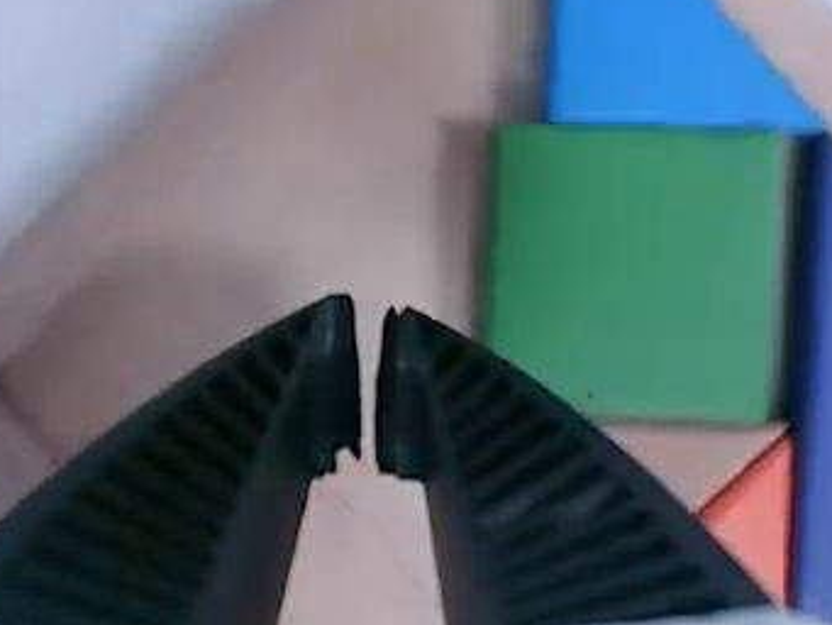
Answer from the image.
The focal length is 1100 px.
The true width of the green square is 4 cm.
